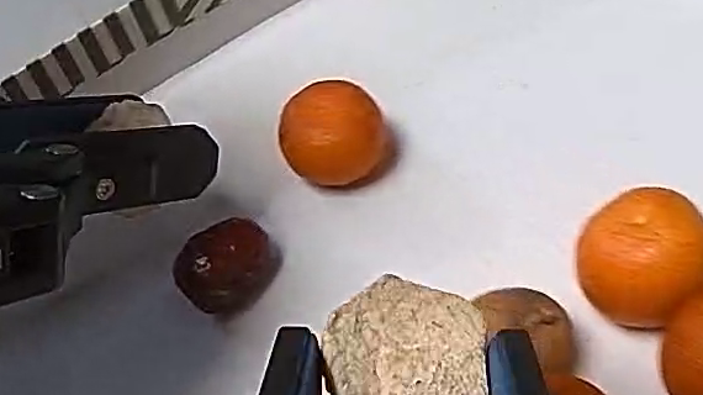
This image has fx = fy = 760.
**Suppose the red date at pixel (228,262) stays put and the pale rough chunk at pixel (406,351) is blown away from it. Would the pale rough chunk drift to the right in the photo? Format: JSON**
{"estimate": "yes"}

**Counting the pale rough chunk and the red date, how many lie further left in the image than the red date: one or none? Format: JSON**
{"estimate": "none"}

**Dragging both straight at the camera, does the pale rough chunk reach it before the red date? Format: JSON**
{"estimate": "yes"}

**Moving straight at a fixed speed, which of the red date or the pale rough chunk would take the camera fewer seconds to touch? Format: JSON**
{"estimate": "the pale rough chunk"}

